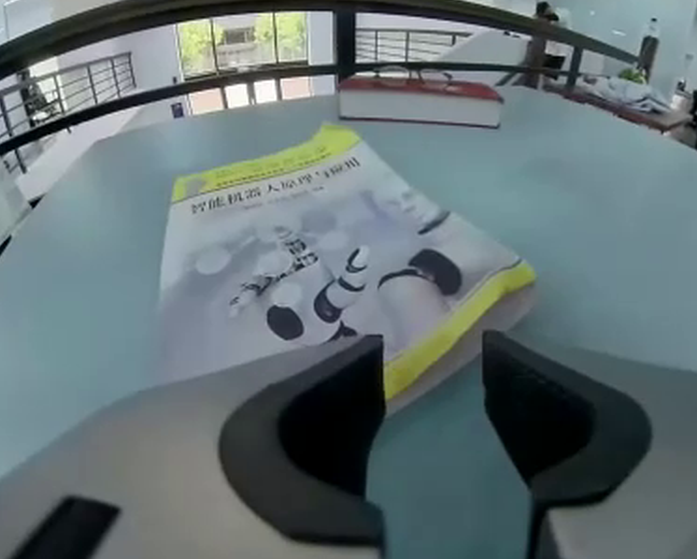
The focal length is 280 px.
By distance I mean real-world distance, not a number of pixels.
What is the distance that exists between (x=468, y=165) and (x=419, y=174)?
6.6cm

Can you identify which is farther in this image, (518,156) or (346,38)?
(346,38)

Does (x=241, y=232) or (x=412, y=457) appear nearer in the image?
(x=412, y=457)

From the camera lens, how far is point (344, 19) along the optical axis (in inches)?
23.17

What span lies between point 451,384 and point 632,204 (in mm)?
289

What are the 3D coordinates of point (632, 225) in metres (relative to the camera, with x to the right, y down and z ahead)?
(0.268, -0.036, 0.180)

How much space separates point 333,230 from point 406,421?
0.415 ft

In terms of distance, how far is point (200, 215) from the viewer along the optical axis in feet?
0.750

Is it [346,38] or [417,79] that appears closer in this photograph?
[417,79]

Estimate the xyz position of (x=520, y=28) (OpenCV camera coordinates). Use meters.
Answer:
(0.636, -0.990, 0.686)

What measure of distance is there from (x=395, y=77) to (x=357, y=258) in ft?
1.371

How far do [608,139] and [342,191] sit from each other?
1.694 ft

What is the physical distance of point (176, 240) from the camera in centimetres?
21.2

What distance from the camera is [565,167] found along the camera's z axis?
26.7cm

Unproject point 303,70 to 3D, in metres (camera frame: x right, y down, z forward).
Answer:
(-0.160, -0.565, 0.668)

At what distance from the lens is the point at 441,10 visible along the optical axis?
58.8 cm

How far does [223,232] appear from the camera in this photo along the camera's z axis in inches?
8.33

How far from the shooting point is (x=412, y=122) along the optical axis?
39.7 cm

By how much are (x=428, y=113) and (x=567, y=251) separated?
32.6cm

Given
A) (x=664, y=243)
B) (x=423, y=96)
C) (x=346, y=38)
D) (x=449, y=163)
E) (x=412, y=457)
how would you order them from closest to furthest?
(x=412, y=457)
(x=664, y=243)
(x=449, y=163)
(x=423, y=96)
(x=346, y=38)

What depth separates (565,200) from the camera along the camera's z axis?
21.9 cm

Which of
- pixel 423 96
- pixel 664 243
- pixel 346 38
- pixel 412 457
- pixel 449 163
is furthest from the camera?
pixel 346 38

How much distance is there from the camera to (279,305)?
6.48 inches
